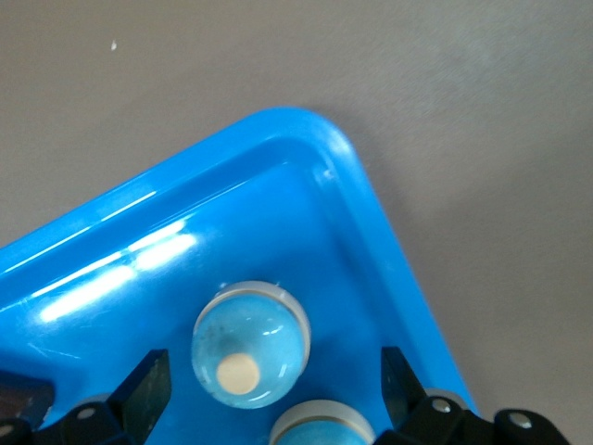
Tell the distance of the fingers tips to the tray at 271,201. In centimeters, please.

8.0 centimeters

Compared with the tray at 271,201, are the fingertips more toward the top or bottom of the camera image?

bottom

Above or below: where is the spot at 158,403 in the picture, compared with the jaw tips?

below

